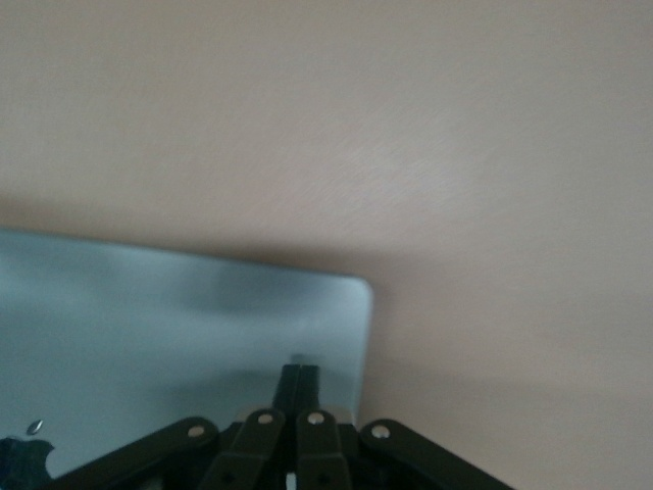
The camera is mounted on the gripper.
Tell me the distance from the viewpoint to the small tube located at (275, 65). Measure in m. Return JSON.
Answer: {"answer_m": null}
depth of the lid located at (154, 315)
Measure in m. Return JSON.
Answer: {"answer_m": 0.180}
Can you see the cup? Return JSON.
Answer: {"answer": false}
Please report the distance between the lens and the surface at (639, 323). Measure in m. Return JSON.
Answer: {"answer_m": 0.191}
